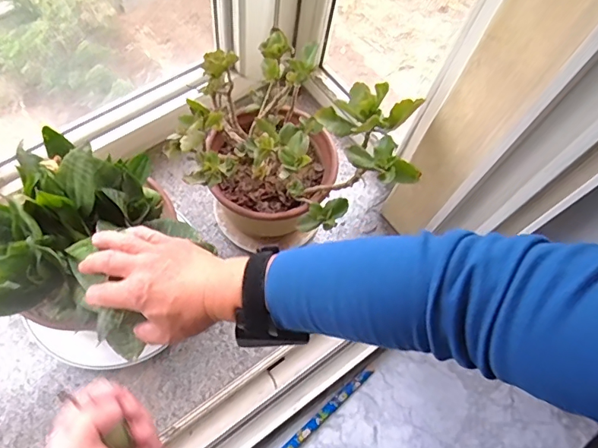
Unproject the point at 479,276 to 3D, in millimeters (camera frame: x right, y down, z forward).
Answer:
(110, 32, 296)

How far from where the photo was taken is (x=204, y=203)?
0.77 m

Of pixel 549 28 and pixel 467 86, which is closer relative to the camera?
pixel 549 28

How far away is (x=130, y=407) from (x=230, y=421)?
29.2cm

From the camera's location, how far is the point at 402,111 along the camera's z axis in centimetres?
58.5

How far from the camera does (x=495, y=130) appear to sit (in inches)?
20.45

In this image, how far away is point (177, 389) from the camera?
64.0 cm

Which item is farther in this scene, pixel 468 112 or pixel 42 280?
pixel 468 112

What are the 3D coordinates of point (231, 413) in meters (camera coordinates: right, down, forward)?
(-0.090, 0.251, 0.616)

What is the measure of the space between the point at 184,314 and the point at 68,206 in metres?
0.19

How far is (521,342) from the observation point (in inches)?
10.80

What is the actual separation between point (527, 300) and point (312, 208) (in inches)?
13.14

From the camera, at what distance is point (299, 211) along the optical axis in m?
0.61

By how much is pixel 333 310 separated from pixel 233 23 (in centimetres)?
52.7

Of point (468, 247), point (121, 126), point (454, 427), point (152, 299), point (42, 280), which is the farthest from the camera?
point (121, 126)

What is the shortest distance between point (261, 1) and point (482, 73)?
1.169 feet

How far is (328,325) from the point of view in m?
0.36

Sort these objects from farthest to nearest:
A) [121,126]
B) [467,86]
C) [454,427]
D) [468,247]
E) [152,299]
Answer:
[121,126]
[454,427]
[467,86]
[152,299]
[468,247]

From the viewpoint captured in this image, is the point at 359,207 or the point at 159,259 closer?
the point at 159,259

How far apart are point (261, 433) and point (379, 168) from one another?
1.232 ft

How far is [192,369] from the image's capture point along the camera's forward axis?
0.65 metres

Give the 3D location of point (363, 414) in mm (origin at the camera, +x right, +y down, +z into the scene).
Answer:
(86, 257, 640)

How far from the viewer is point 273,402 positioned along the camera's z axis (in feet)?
2.06
